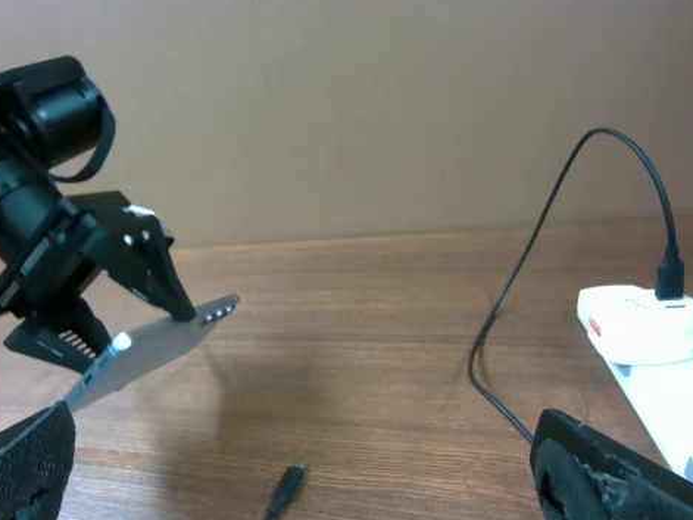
What distance is the point at 648,184 from the camera at? Give it in cm. 57.1 centimetres
distance from camera to the point at 305,112? Give it in cm. 59.1 centimetres
hey which is further back, the point at 677,333 or the point at 511,318 The point at 511,318
Tell me if the point at 430,327 is farther away than the point at 243,89. Return a boolean. False
Based on this photo, what's the distance between the point at 430,327 and the point at 648,184? Give it in cm. 32.8 centimetres
what is distance of the point at 475,282 to the camera
Give it in cm. 50.5 centimetres
Give me the direct distance from the point at 243,89 to the point at 475,282. Give it in cm. 36.3 centimetres
